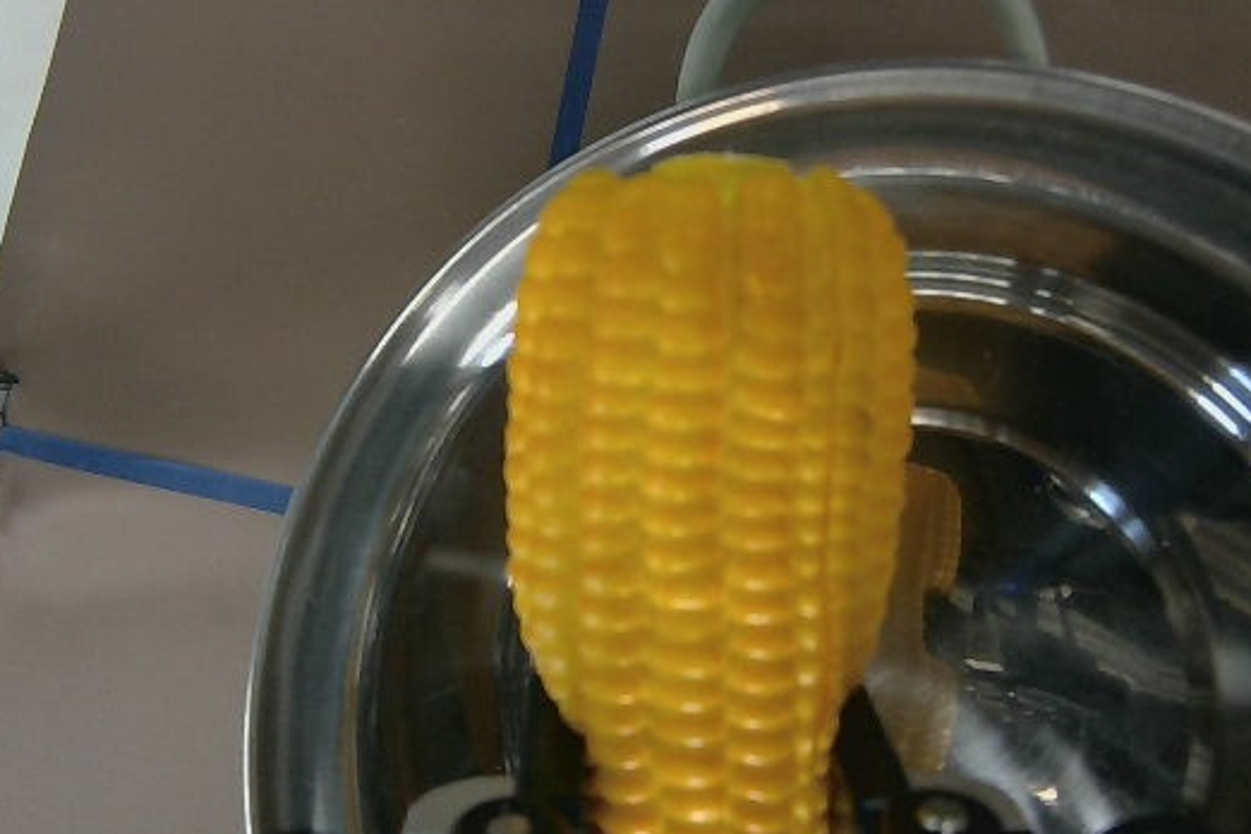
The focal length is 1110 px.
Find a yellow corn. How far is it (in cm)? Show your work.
Pixel: (710, 422)
Endpoints: (510, 520), (895, 540)
Apparent size = √((895 − 510)² + (540 − 520)²) = 386 px
Actual size ≈ 4.5 cm
Depth = focal length × actual size ÷ apparent size = 1110 × 4.5 ÷ 386 = 12.9 cm
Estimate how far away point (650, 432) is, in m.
0.122
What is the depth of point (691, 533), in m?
0.121
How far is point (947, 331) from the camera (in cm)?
25.1
